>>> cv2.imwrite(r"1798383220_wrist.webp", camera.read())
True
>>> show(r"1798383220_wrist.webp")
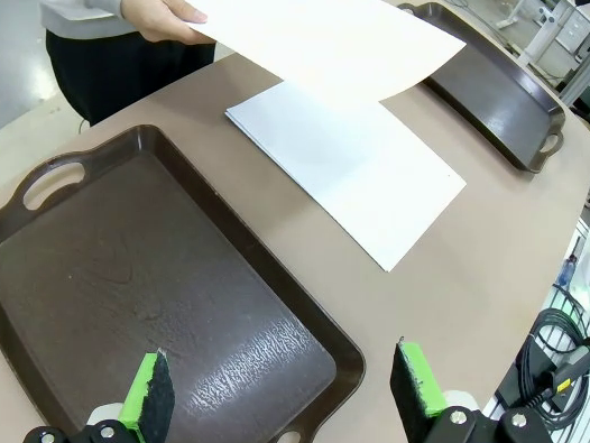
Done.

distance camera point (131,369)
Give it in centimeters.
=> 35.5 centimeters
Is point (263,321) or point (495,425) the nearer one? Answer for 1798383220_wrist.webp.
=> point (495,425)
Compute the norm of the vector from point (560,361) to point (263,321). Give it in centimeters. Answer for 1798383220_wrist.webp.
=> 60.6 centimeters
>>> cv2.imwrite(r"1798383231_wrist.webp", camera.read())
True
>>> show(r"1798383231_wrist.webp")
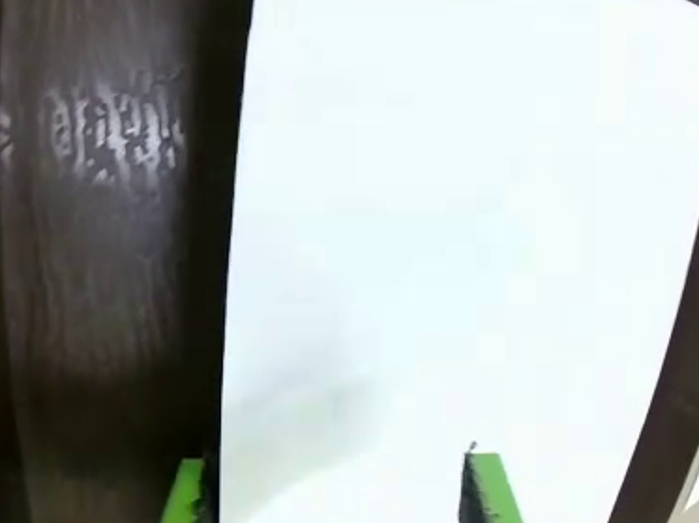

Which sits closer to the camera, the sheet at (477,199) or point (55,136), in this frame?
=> point (55,136)
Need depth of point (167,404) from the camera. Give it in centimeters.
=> 14.8 centimeters
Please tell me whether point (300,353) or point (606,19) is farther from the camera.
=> point (606,19)
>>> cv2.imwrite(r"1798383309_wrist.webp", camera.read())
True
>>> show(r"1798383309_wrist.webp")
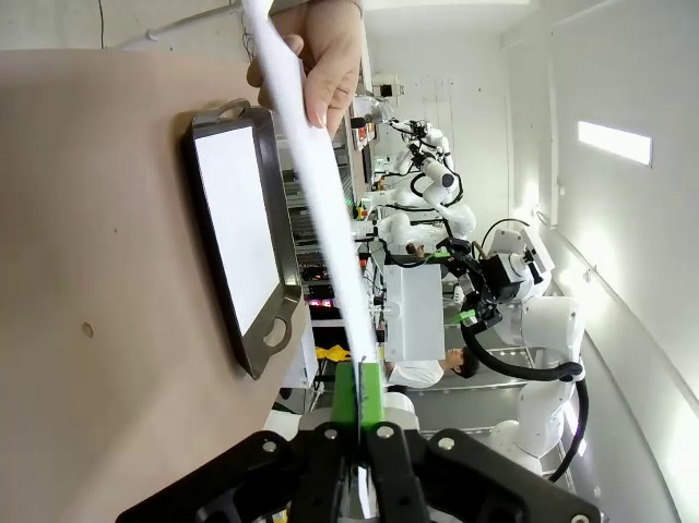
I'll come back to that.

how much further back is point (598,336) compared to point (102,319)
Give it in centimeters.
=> 253.7 centimeters
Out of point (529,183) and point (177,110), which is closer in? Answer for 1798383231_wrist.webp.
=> point (177,110)
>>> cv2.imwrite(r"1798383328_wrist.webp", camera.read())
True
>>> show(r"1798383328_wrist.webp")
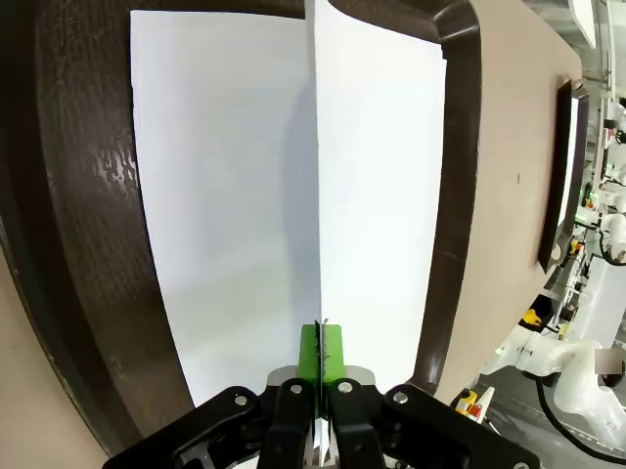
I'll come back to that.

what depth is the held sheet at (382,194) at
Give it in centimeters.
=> 22.4 centimeters
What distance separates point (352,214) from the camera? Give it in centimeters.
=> 21.0 centimeters
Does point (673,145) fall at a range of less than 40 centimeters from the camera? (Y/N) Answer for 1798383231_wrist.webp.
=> Y
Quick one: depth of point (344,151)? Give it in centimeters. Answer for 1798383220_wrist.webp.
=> 54.3 centimeters
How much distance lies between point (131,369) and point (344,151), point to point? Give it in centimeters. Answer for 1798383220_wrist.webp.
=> 37.9 centimeters
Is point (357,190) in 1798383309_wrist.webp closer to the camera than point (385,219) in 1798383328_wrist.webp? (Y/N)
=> N
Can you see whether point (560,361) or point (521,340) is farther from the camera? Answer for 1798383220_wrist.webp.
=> point (560,361)
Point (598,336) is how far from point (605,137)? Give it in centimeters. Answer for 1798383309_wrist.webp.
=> 163.6 centimeters
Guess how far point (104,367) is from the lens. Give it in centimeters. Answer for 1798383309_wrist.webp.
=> 29.9 centimeters
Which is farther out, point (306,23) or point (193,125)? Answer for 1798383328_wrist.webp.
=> point (306,23)
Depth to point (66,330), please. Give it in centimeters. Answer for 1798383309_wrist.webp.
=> 25.9 centimeters
